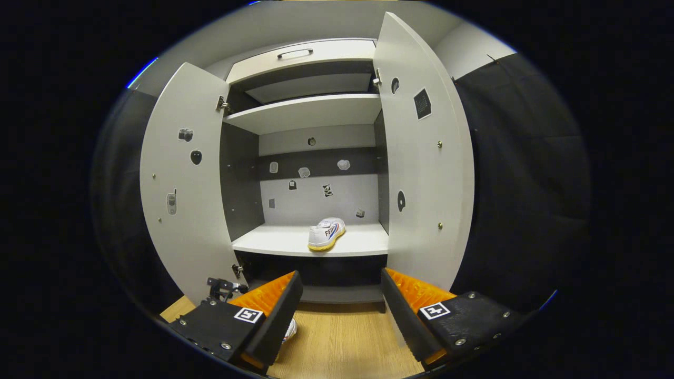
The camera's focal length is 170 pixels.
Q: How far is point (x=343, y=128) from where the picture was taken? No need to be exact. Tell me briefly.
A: Roughly 656 millimetres from the viewpoint.
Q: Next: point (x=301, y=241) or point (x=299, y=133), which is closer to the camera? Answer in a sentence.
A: It looks like point (x=301, y=241) is nearer.
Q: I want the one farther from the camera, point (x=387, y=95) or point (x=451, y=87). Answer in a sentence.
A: Point (x=387, y=95) is the farther one.
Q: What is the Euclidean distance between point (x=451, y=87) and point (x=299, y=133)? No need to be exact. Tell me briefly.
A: Just about 644 millimetres.
